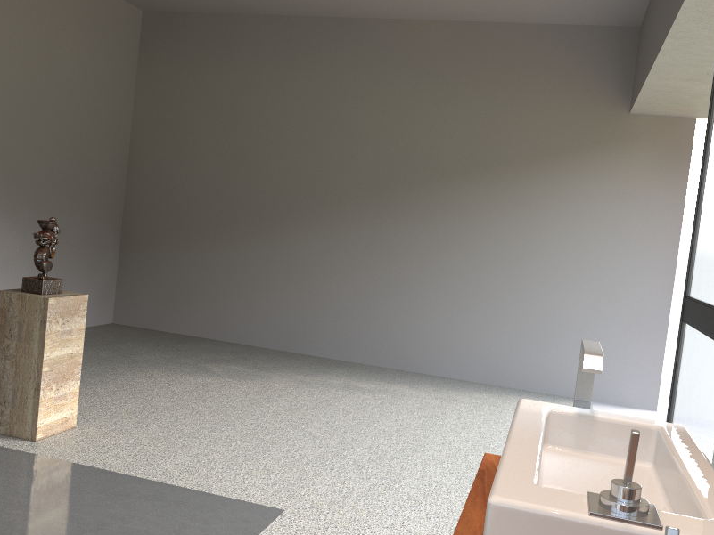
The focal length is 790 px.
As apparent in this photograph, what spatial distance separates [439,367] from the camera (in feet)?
22.2

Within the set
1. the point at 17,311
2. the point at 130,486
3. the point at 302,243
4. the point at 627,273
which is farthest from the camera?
the point at 302,243

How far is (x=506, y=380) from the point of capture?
6639mm

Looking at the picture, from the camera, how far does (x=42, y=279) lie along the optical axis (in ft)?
12.4

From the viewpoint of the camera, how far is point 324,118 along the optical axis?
22.9 ft

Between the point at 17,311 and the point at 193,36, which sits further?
the point at 193,36

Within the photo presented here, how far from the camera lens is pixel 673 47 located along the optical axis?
4.23 m

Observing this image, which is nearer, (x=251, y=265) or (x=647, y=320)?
(x=647, y=320)

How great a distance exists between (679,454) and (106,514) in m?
2.25

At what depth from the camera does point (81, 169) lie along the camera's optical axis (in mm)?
6773

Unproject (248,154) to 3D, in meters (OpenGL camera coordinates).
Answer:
(-0.99, 1.03, -7.17)

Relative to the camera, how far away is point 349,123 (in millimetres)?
6924

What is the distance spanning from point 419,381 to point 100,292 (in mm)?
3104

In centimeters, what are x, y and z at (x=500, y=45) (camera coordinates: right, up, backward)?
(118, 183, -659)

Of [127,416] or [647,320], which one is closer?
[127,416]

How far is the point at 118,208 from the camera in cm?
741

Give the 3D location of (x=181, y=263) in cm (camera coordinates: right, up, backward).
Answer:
(-165, 3, -736)

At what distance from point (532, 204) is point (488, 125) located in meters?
0.75

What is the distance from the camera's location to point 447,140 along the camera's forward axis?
22.0 feet

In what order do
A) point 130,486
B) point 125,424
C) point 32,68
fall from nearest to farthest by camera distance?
point 130,486 < point 125,424 < point 32,68

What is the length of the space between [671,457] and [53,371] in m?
3.11

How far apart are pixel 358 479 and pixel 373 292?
3.24 metres

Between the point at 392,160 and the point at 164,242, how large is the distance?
231 centimetres
